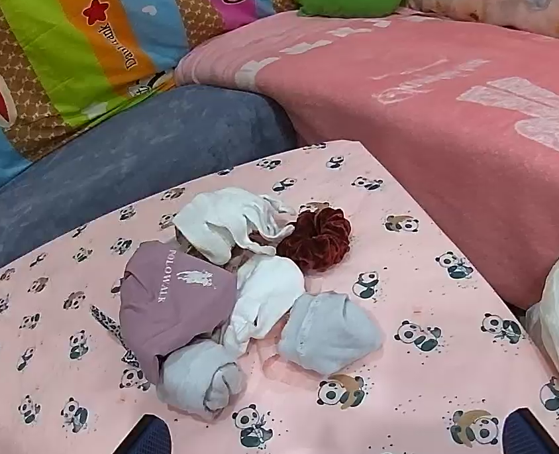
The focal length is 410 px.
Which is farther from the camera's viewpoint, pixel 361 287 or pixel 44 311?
pixel 44 311

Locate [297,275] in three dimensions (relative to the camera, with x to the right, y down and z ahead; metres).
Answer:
(0.016, 0.041, 0.347)

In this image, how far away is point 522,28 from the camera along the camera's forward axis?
2.861 ft

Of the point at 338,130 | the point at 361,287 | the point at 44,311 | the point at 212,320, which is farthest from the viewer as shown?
the point at 338,130

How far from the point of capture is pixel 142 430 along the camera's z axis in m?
0.09

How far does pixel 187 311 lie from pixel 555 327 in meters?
0.28

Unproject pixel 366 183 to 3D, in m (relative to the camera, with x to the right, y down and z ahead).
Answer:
(0.102, -0.053, 0.476)

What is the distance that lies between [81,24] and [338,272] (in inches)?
34.27

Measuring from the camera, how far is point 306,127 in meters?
0.75

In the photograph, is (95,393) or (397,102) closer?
(95,393)

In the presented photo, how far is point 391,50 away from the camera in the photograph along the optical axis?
763mm

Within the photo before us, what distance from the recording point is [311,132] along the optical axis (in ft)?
2.45

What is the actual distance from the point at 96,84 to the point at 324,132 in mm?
606

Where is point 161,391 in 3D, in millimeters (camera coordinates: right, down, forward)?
(-92, 118, 279)

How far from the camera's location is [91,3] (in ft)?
2.60

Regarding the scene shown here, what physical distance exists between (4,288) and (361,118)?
593mm

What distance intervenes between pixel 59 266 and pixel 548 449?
563 mm

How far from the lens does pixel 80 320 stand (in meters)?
0.40

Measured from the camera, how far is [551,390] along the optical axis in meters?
0.23

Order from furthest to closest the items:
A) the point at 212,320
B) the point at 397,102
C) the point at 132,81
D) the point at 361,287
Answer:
the point at 132,81 → the point at 397,102 → the point at 361,287 → the point at 212,320

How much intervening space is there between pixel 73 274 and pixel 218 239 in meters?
0.24

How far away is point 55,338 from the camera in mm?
387

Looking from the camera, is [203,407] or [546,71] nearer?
[203,407]
